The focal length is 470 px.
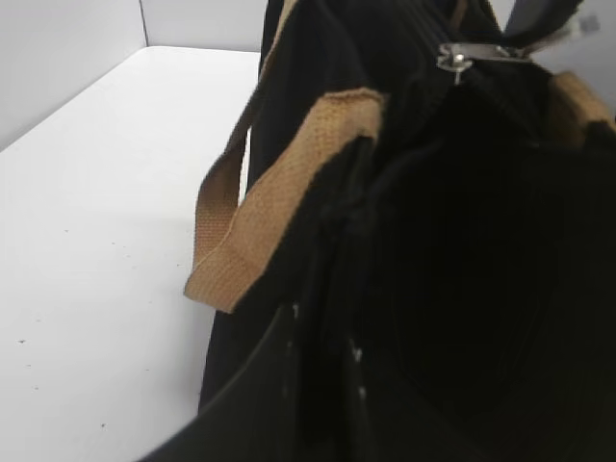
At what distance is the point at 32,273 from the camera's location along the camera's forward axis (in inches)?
13.44

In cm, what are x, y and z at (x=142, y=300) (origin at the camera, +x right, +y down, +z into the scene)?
(-11.2, 5.8, 32.2)

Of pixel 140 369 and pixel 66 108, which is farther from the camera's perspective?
pixel 66 108

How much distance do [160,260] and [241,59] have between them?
47.6 centimetres

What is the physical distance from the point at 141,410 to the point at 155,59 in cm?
60.6

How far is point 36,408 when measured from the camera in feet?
0.840

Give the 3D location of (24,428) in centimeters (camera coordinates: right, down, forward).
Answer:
(-14.6, 11.0, 24.6)

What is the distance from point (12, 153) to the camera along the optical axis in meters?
0.486

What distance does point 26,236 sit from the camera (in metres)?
0.376

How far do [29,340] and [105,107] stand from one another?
0.367m

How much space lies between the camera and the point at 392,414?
7.3 centimetres

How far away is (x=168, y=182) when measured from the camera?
1.462 ft

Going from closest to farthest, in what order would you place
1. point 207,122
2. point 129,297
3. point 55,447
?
1. point 55,447
2. point 129,297
3. point 207,122

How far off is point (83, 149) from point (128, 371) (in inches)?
11.74

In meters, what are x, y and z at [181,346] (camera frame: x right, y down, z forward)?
(-0.078, 0.081, 0.293)

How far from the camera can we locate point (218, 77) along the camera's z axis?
671 mm

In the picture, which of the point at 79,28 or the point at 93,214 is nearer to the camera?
the point at 93,214

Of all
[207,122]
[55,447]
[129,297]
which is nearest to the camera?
[55,447]

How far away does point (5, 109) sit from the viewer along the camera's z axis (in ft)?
1.613

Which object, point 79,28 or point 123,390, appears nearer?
point 123,390

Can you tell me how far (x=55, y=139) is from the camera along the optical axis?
1.692ft

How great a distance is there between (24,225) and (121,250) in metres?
0.093

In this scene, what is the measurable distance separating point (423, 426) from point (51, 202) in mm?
422
